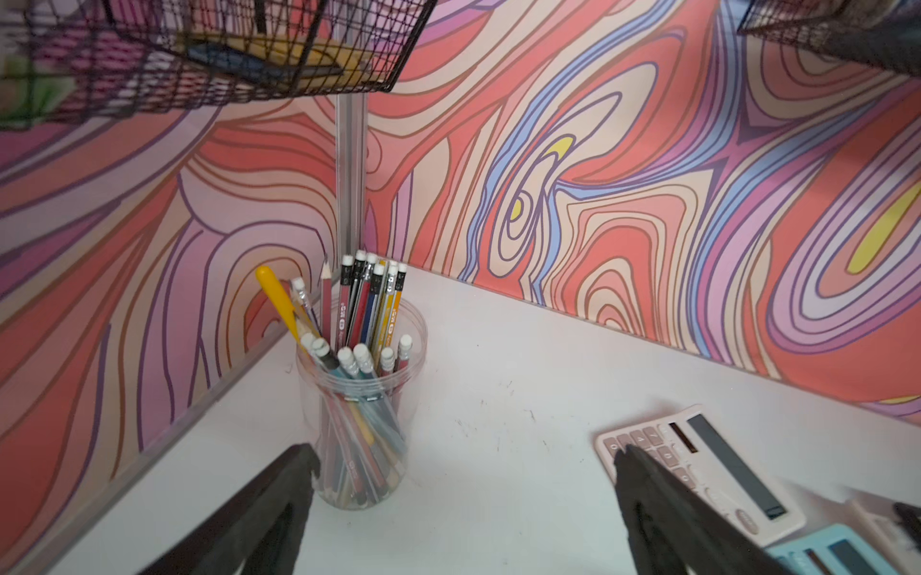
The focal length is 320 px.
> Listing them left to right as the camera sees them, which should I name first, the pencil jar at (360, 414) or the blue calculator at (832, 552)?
the pencil jar
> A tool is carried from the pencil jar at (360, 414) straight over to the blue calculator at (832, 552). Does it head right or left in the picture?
right
